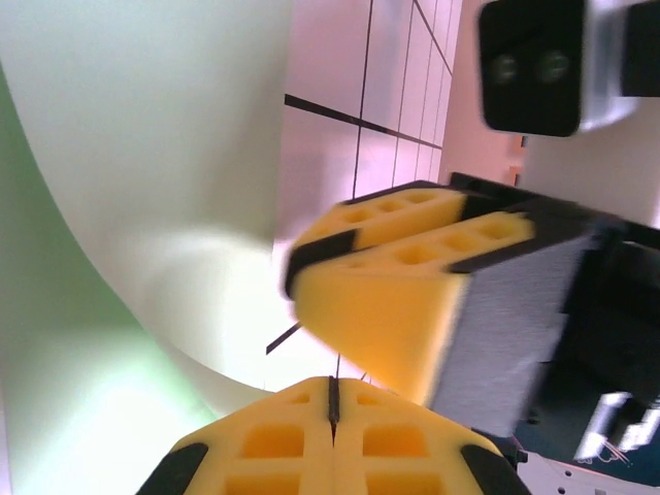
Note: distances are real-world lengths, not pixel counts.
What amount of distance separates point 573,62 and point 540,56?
1.1 cm

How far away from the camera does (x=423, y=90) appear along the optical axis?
0.392 meters

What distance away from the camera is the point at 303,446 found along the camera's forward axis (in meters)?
0.068

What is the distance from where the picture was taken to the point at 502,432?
0.369 ft

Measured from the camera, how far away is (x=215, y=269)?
0.418 feet

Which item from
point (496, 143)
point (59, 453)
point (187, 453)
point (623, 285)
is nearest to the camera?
point (187, 453)

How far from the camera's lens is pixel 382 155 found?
29.2cm

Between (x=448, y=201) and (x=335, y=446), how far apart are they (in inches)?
3.52

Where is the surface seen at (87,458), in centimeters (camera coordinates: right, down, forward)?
(-5.5, 4.8, 9.3)

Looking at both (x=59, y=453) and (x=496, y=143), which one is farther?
(x=496, y=143)

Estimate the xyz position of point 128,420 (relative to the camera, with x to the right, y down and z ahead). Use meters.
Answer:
(-0.051, 0.043, 0.103)

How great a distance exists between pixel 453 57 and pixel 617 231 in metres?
0.520

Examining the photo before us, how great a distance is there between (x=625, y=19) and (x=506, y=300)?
0.079m

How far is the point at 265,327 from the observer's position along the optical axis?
0.165 m

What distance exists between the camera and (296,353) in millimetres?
200

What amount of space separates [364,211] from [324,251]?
2.4 centimetres

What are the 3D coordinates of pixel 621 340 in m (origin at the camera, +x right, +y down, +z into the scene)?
(0.079, 0.025, 0.109)

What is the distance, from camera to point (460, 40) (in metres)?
0.602

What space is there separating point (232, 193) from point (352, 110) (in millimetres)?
115

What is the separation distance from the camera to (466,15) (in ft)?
1.950

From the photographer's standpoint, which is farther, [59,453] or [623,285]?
[623,285]

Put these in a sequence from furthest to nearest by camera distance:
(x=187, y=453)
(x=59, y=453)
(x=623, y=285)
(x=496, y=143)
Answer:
(x=496, y=143)
(x=623, y=285)
(x=59, y=453)
(x=187, y=453)

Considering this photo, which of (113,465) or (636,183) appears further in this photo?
(636,183)
